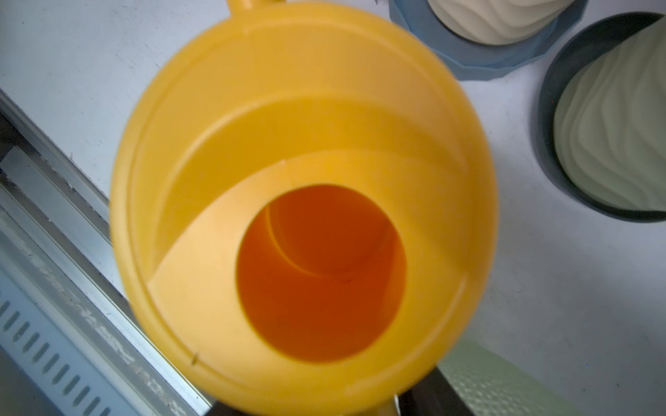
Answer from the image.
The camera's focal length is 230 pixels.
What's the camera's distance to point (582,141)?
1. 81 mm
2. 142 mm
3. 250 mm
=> 2
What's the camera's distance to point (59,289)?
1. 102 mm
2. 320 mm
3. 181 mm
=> 3
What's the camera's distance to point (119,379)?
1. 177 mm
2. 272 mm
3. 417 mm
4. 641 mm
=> 1
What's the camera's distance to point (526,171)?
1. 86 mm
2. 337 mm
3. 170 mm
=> 3
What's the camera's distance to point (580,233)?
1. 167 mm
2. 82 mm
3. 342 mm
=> 1
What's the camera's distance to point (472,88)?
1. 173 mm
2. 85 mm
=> 1
